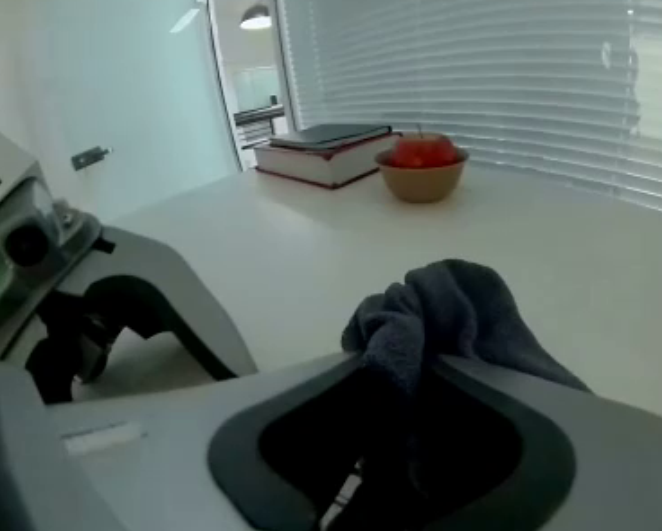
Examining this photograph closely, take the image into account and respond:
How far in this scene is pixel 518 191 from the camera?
280 millimetres

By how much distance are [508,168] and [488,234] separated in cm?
28.3

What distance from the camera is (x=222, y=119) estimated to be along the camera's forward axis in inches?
61.77

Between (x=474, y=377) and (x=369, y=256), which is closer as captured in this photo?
(x=474, y=377)

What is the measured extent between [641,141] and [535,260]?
307 millimetres

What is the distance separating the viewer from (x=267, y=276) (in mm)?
246

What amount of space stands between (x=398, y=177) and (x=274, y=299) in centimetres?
17.9

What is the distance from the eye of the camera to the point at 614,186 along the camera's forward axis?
0.258m

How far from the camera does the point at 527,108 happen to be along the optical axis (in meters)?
0.314

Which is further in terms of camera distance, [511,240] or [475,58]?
[475,58]

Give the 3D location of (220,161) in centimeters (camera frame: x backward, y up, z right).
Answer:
(-167.1, 63.9, -73.1)

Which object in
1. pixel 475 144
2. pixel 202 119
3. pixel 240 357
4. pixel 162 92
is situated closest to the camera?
pixel 240 357

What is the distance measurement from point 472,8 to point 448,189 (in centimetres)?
35.5

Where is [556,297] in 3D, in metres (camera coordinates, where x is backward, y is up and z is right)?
(-0.147, -0.028, 0.152)

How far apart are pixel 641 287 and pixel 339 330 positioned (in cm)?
23.1

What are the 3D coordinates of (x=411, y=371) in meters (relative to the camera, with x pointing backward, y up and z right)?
(-0.094, -0.039, 0.027)

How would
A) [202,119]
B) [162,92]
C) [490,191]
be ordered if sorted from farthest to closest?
[202,119], [162,92], [490,191]

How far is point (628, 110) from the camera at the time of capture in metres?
0.190

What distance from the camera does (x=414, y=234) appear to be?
0.820 ft

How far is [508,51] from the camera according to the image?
0.288 m

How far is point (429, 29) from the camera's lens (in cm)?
37.3

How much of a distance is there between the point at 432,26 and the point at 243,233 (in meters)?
0.492

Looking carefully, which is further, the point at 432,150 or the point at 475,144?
the point at 475,144
